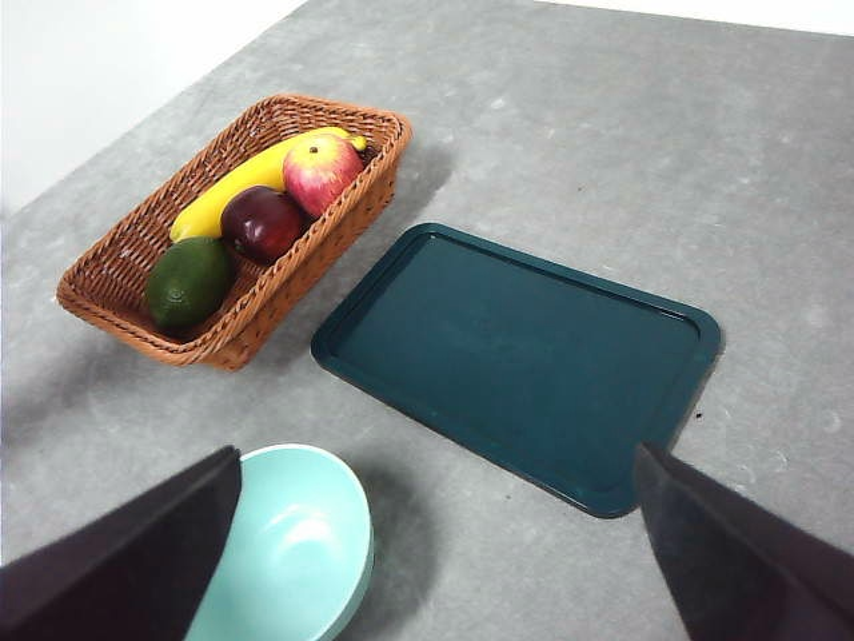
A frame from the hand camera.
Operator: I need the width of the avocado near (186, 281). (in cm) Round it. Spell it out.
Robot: eight centimetres
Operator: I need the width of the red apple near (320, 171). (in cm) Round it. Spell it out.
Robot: seven centimetres
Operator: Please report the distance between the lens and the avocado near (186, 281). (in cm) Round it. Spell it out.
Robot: forty-seven centimetres
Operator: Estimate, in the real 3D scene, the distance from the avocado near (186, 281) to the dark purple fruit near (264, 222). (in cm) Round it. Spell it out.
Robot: eight centimetres
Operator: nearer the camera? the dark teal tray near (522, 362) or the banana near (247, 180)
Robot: the dark teal tray
